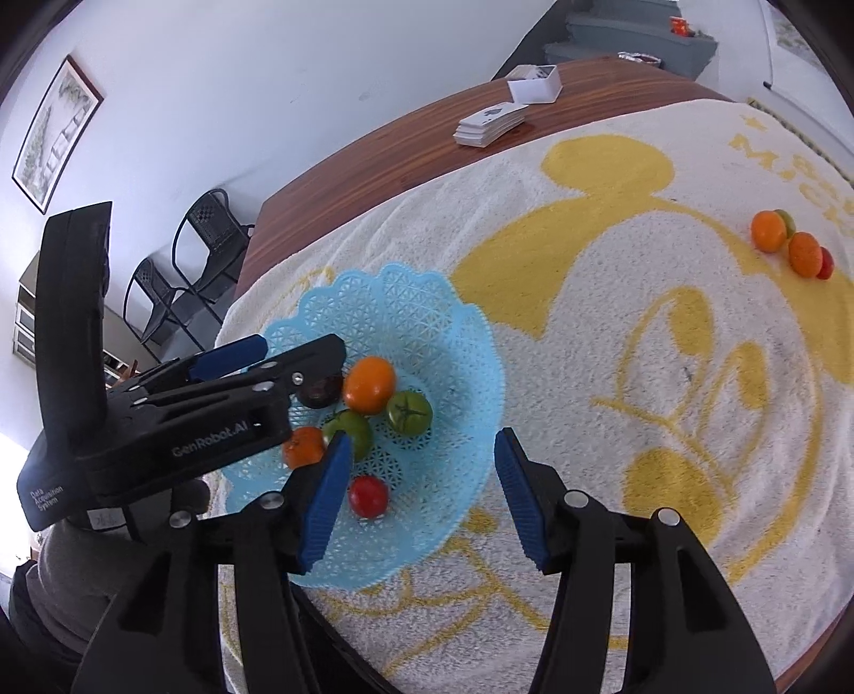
What gripper opening do I need for the green fruit at (407,410)? (in centimetres) Answer in a sentence.
=> The green fruit at (407,410) is approximately 2.9 centimeters in width.
i need the depth for the yellow-and-white towel at (674,369)
(in centimetres) Answer in a sentence.
=> The estimated depth of the yellow-and-white towel at (674,369) from the camera is 16.2 centimeters.
